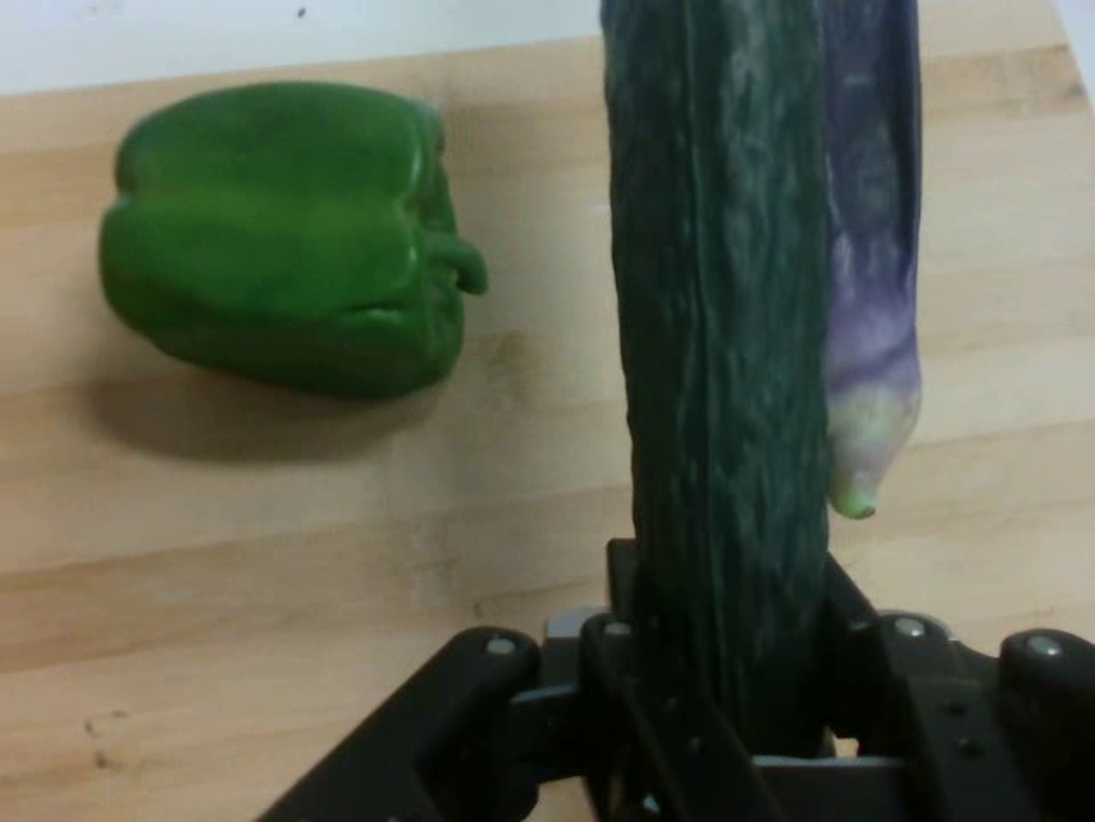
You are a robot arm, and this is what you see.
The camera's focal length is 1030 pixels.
What's farther from the viewpoint: the green bell pepper or the cucumber? the green bell pepper
Is the green bell pepper's width under 1.6 inches? no
How far away from the viewer does the eggplant sit? Measure in inches. Spell it out. ten inches
